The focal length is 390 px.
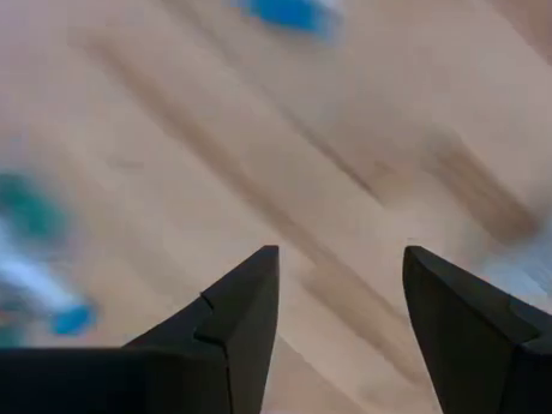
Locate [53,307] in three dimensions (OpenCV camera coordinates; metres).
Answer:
(-0.129, 0.059, 0.242)

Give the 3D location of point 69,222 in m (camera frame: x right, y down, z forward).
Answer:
(-0.111, 0.008, 0.222)

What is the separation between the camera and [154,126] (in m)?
0.194

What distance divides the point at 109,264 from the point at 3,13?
134 millimetres

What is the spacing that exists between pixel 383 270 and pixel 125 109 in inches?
5.76

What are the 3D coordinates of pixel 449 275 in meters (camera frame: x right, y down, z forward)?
(0.039, 0.015, 0.084)

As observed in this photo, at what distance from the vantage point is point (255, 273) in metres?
0.087

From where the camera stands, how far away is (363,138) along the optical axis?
0.168 m

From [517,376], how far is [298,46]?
5.79 inches

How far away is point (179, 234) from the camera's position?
8.14 inches

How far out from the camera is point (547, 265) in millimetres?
160

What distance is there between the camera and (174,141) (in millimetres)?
194

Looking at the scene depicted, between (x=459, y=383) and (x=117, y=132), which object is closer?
(x=459, y=383)

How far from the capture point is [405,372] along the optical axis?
19.2 cm

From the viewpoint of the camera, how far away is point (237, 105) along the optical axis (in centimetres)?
18.0

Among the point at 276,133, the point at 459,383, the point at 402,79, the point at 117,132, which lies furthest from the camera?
the point at 117,132

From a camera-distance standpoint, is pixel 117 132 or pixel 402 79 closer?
pixel 402 79

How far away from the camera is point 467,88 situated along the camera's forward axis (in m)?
0.151

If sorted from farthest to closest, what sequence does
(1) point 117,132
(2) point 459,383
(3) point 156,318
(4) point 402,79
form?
(3) point 156,318, (1) point 117,132, (4) point 402,79, (2) point 459,383

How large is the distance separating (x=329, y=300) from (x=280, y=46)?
0.121 metres

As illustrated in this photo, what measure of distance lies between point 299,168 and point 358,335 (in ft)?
0.292

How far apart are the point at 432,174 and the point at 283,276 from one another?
87 mm

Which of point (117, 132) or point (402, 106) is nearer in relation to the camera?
point (402, 106)
